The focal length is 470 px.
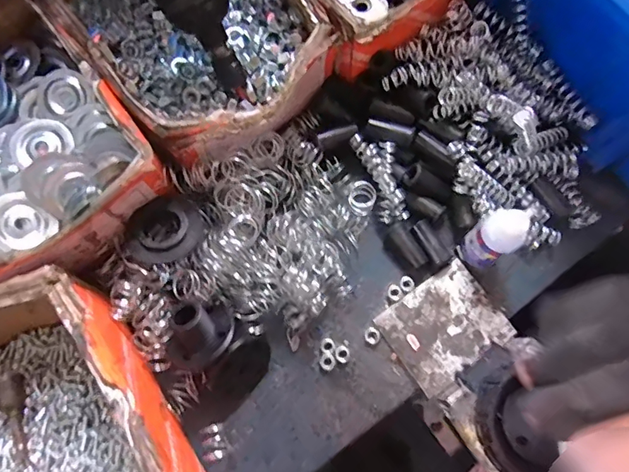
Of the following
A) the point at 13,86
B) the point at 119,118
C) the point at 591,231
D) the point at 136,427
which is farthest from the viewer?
the point at 591,231

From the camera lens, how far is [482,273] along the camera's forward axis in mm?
330

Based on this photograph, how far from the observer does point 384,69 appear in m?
0.320

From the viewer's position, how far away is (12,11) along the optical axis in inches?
11.74

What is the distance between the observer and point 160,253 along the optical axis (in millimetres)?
277

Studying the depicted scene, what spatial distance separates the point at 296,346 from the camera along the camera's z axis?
313 mm

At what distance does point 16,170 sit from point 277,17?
0.652ft

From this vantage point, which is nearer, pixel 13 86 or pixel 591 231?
pixel 13 86

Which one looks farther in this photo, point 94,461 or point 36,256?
point 94,461

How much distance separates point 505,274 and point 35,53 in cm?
34.9

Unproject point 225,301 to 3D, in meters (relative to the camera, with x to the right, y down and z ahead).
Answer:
(-0.057, 0.042, 0.305)

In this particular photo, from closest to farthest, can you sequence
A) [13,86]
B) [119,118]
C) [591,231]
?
1. [119,118]
2. [13,86]
3. [591,231]

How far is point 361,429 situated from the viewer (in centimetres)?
30.3

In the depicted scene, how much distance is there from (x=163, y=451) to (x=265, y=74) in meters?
0.240

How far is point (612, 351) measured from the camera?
170mm

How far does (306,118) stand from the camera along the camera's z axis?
33.5 cm

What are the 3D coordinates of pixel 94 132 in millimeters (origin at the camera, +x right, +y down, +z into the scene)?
(-137, -65, 294)

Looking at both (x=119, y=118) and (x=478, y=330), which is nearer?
(x=119, y=118)

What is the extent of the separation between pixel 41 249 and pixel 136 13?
0.184 meters

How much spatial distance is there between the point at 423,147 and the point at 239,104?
5.10 inches

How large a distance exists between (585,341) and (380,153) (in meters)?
0.188

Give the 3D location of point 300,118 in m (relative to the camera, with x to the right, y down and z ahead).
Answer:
(-0.010, -0.084, 0.338)

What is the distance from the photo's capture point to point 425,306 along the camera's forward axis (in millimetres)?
319
